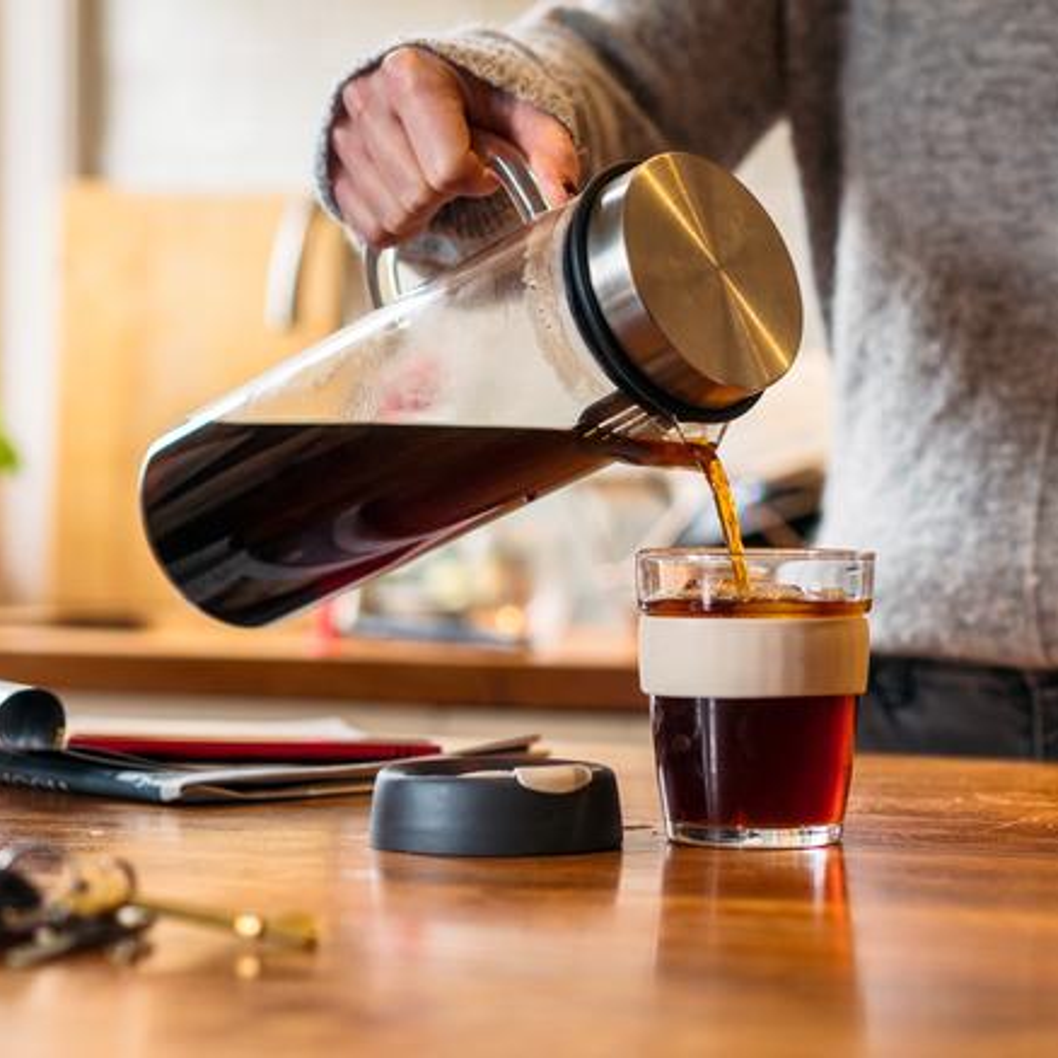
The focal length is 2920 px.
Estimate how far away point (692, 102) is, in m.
1.47
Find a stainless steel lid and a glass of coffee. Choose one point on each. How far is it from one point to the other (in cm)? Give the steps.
Stainless steel lid: pixel (692, 281), depth ≈ 101.6 cm
Glass of coffee: pixel (754, 689), depth ≈ 102.5 cm
Gap in the image plane ≈ 14.4 cm
Depth gap = 102.5 − 101.6 = 0.9 cm
Total distance = √(gap in the image plane² + depth gap²) = √(14.4² + 0.9²) = 14.4 cm
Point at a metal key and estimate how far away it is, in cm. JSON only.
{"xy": [126, 894], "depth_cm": 85.5}
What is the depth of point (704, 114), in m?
1.49
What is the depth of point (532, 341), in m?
1.05
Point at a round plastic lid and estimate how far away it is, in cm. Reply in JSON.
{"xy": [496, 807], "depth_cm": 100.4}
